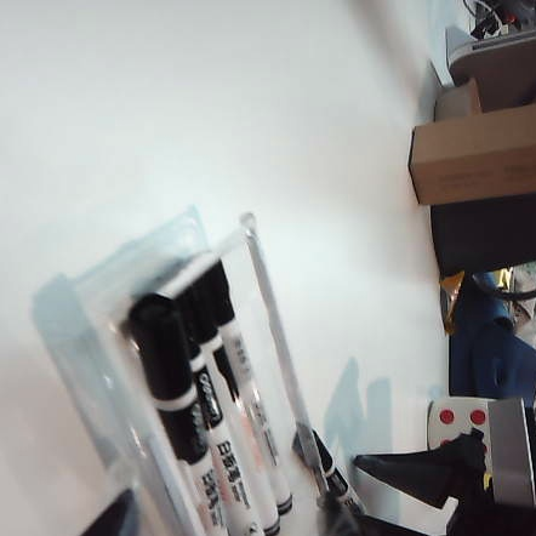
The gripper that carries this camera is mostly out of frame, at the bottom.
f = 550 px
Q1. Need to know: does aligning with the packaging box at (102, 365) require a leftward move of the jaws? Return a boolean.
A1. True

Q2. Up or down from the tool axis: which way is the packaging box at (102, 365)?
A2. down

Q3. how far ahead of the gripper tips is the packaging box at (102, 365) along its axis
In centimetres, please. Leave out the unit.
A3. 9.8

